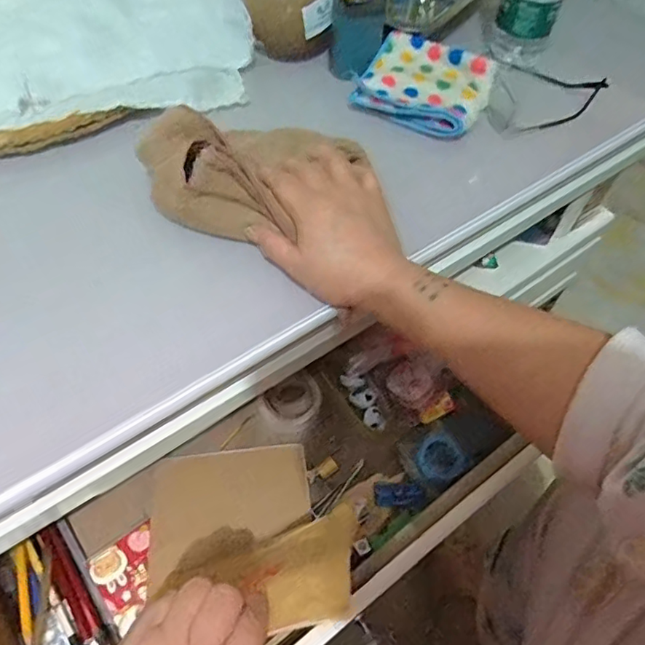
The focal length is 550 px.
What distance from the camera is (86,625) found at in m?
0.444

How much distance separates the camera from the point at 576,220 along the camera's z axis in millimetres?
850

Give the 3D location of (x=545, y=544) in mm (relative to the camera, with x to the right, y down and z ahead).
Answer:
(191, 189, 471)

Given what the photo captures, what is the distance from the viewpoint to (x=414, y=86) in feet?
1.855

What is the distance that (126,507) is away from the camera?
50.9 centimetres

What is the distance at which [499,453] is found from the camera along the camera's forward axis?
0.411 m

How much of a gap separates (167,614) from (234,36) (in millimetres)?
555

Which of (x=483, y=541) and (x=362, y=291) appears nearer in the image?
(x=362, y=291)

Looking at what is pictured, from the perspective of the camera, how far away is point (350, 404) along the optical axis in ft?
1.907

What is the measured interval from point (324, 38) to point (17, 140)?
32.1 cm

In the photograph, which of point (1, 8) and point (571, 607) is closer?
point (571, 607)

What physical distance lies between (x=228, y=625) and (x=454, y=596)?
50.6cm

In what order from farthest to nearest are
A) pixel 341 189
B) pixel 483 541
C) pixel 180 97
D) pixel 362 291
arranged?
pixel 483 541 > pixel 180 97 > pixel 341 189 > pixel 362 291

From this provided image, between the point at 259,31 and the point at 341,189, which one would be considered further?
the point at 259,31

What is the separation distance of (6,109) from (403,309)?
402 mm

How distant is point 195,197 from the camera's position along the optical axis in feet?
1.353

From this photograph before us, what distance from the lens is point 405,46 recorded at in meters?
0.588

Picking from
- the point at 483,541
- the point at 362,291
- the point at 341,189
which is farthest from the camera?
the point at 483,541

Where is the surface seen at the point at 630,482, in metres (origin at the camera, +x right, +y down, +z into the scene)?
(0.148, 0.077, 0.265)

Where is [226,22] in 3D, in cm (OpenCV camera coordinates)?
(-10.6, -33.3, 61.2)

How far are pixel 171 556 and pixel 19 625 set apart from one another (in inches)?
4.87

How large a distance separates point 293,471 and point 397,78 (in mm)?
411

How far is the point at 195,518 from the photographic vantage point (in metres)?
0.508
